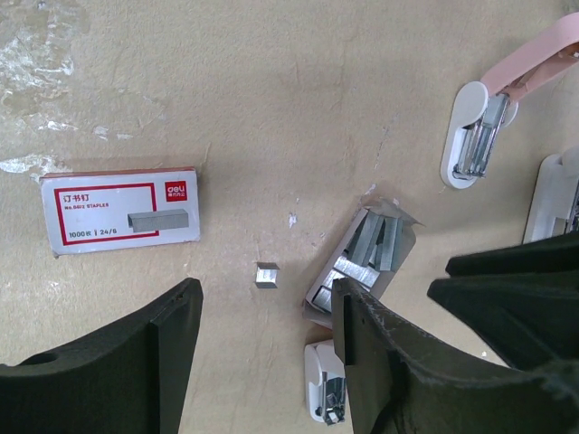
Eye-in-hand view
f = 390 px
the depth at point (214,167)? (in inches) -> 8.2 inches, roughly.
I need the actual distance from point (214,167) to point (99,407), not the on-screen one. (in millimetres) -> Somewhere around 155 millimetres.
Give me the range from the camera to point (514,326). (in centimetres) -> Close to 17.8 centimetres.
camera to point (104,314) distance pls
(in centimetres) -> Approximately 20.9 centimetres.
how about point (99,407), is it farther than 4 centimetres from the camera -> yes
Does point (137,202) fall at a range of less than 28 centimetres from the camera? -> yes
